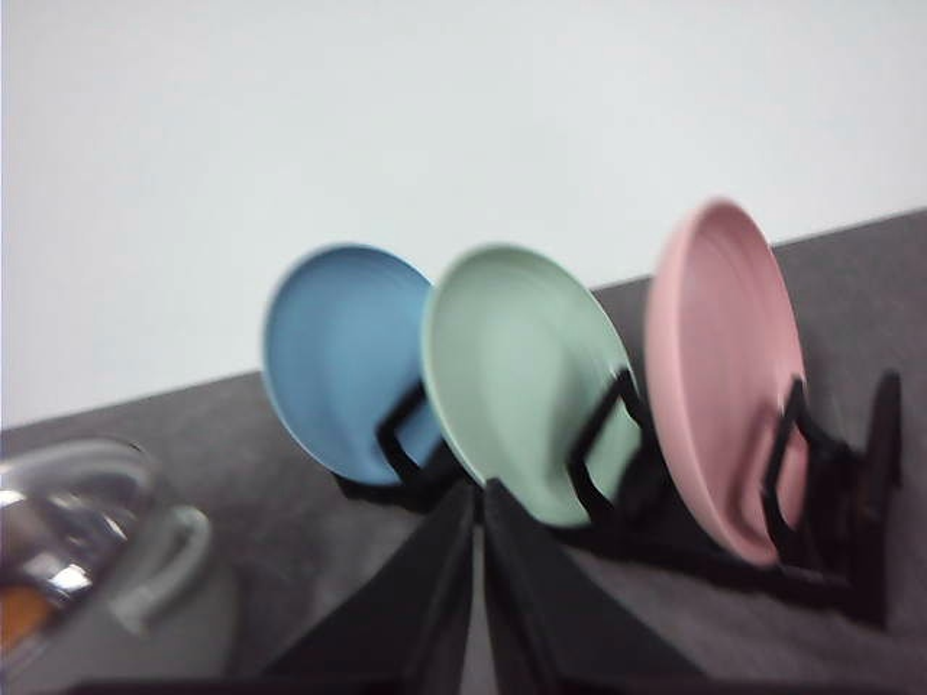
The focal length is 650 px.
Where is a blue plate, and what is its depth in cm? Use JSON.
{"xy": [342, 326], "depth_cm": 55.3}
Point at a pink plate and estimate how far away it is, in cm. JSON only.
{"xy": [722, 346], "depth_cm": 40.8}
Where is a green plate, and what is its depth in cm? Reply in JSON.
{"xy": [523, 351], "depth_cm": 48.7}
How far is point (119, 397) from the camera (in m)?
0.908
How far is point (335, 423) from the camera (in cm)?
52.2
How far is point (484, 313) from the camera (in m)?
0.465
